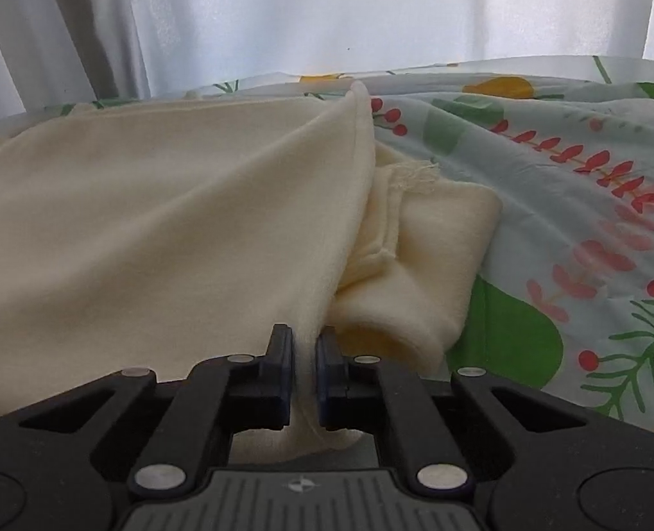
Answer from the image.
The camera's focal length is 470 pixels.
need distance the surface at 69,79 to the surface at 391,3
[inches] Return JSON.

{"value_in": 13.7}

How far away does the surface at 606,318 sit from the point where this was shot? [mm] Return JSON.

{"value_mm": 199}

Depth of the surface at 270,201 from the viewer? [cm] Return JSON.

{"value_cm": 21.3}

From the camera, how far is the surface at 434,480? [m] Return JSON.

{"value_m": 0.058}

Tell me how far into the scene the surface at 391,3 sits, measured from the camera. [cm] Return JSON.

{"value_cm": 39.3}

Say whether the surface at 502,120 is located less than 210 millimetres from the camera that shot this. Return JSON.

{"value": false}

